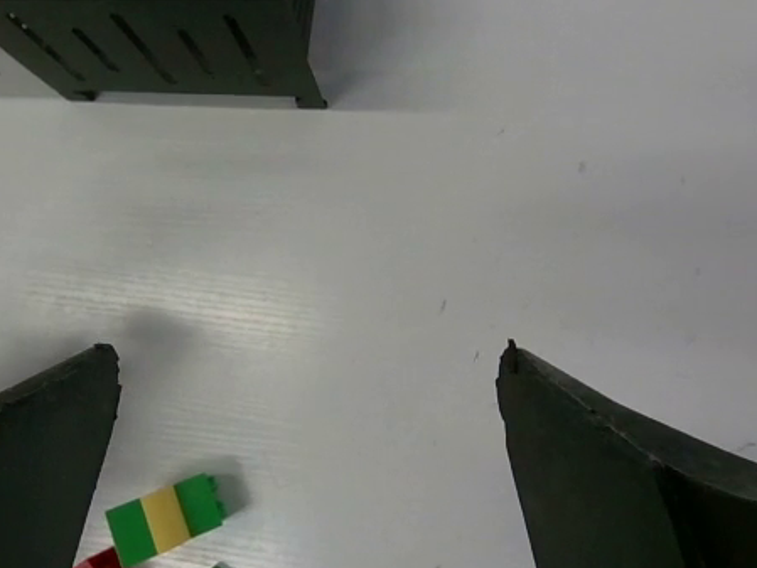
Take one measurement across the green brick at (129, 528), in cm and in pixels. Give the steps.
Actual size: about 3.1 cm
Opposite edges: (122, 506), (140, 562)
Size in pixels = sqrt((140 - 122)^2 + (562 - 506)^2) = 59 px
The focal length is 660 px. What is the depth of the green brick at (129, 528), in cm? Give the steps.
Distance = focal length * actual size / size in pixels = 660 * 3.1 / 59 = 34.7 cm
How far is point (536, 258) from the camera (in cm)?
39.9
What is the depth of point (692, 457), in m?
0.08
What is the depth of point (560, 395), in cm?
11.0
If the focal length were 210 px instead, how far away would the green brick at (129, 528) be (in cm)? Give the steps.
Distance = focal length * actual size / size in pixels = 210 * 3.1 / 59 = 11.0 cm
